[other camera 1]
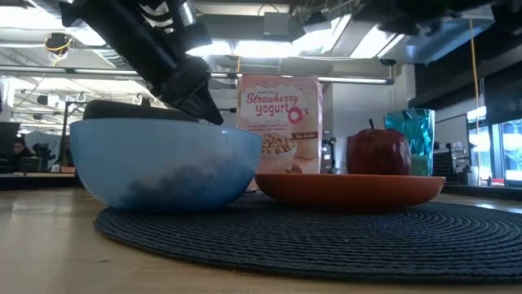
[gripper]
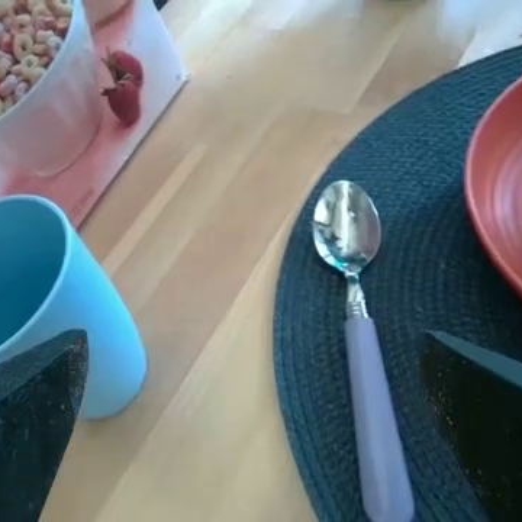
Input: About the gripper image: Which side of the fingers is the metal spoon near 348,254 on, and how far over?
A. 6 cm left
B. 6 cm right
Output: B
